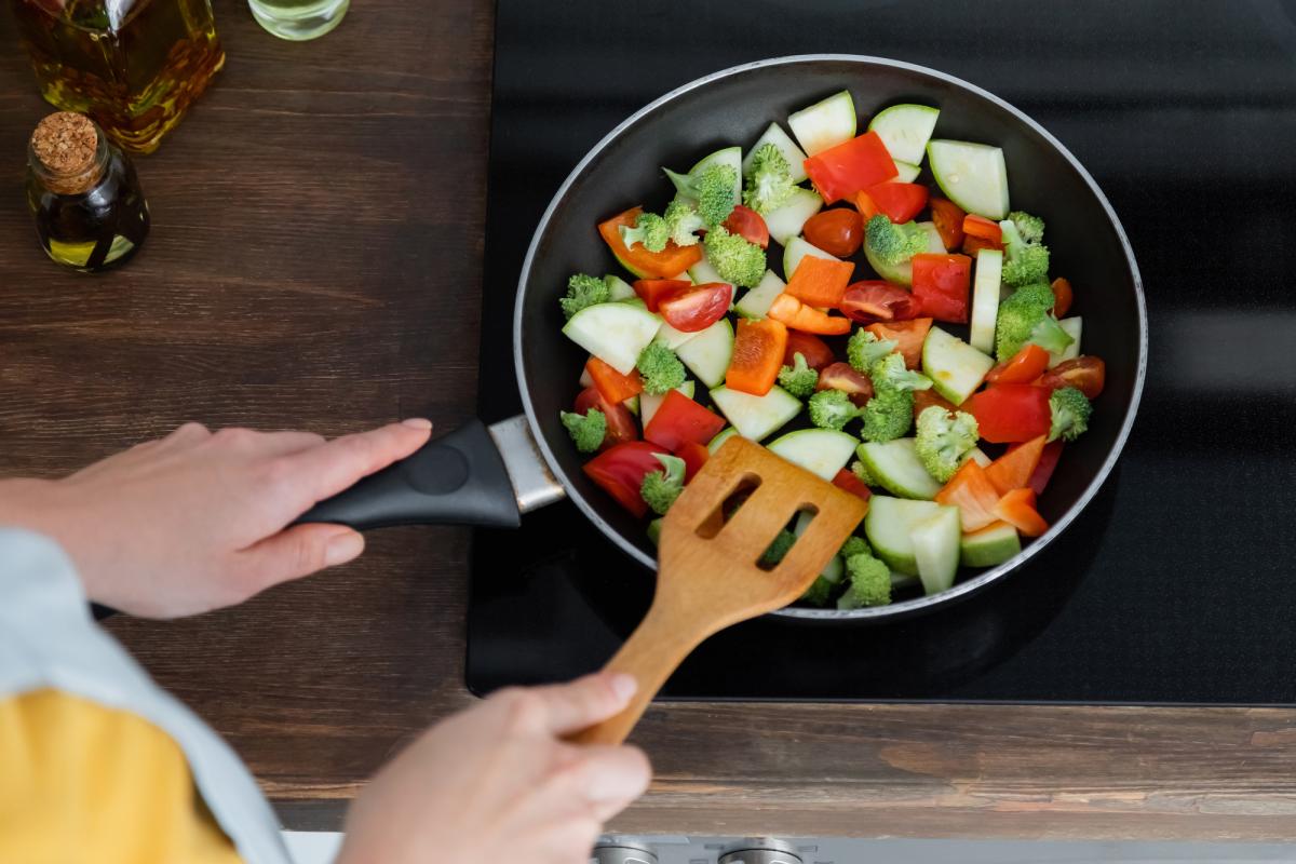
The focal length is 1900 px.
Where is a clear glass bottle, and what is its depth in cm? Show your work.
Location: (83, 194)
Edges: (52, 115), (111, 266)
Size in the image = sqrt((111 - 52)^2 + (266 - 115)^2) = 162 px
Physical size: about 7.5 cm
Depth = focal length * physical size / size in the image = 1900 * 7.5 / 162 = 88.0 cm
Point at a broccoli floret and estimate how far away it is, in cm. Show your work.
Location: (1028, 322)
Edges: (996, 351), (1054, 300)
Size in the image = sqrt((1054 - 996)^2 + (351 - 300)^2) = 77 px
Physical size: about 3.5 cm
Depth = focal length * physical size / size in the image = 1900 * 3.5 / 77 = 86.4 cm
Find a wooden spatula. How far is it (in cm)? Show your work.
Location: (726, 563)
Edges: (578, 741), (804, 469)
Size in the image = sqrt((804 - 578)^2 + (741 - 469)^2) = 354 px
Physical size: about 14.5 cm
Depth = focal length * physical size / size in the image = 1900 * 14.5 / 354 = 77.8 cm
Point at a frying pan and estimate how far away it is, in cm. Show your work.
Location: (633, 177)
Edges: (309, 514), (1106, 203)
Size in the image = sqrt((1106 - 309)^2 + (514 - 203)^2) = 856 px
Physical size: about 39.3 cm
Depth = focal length * physical size / size in the image = 1900 * 39.3 / 856 = 87.2 cm
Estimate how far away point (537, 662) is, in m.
0.82
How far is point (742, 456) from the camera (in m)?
0.80
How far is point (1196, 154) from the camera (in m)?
0.93
